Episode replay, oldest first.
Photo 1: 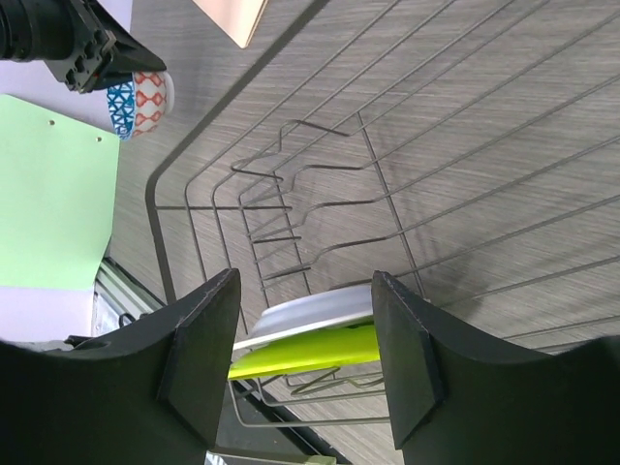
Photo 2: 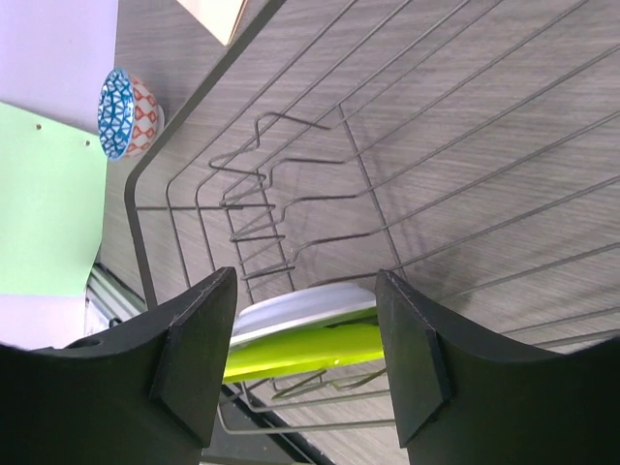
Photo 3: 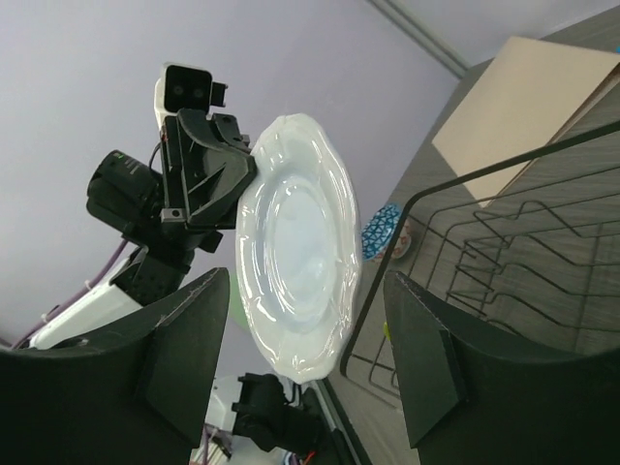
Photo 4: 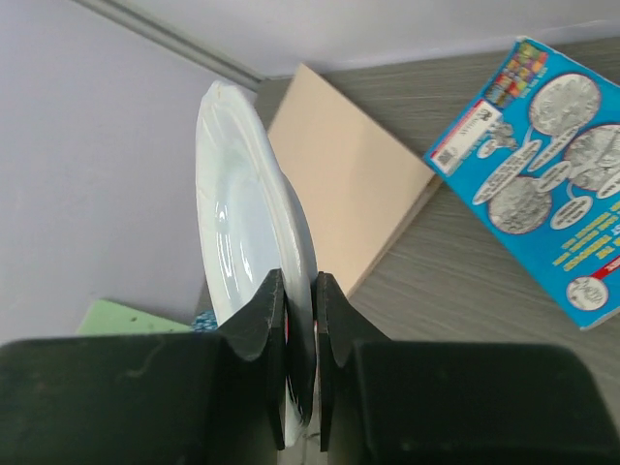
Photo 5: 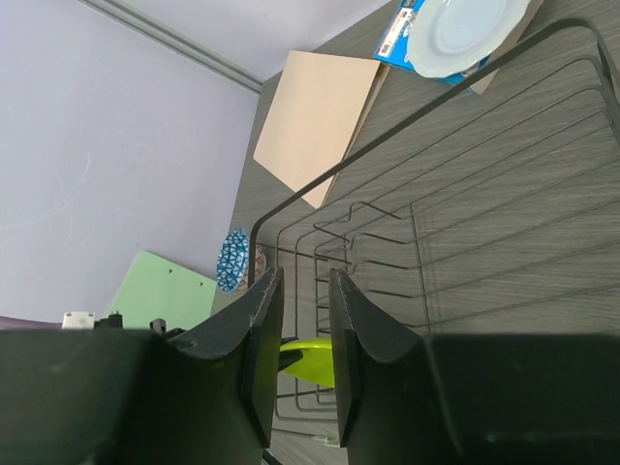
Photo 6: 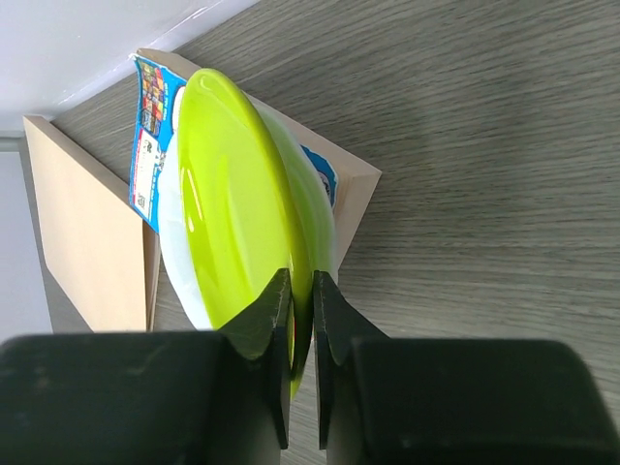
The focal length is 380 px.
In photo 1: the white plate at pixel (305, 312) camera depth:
220 mm
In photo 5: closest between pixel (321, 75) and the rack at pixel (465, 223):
the rack at pixel (465, 223)
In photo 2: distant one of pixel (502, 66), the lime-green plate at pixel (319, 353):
pixel (502, 66)
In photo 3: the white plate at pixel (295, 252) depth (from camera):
215 mm
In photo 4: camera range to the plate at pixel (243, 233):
202 mm
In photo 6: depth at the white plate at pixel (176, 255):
241 mm
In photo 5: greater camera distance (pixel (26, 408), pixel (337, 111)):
pixel (337, 111)
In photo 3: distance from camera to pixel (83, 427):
60 mm
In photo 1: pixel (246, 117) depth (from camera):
431 mm
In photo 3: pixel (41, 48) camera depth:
694 mm
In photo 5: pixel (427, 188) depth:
440 mm
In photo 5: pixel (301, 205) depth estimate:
639 mm
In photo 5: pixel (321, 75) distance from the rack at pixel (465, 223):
398 mm
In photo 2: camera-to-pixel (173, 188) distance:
511 mm
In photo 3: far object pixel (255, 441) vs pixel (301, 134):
pixel (255, 441)
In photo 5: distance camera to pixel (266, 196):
742 mm
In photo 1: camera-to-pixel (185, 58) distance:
510 mm
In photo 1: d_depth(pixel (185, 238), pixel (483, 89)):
263 mm
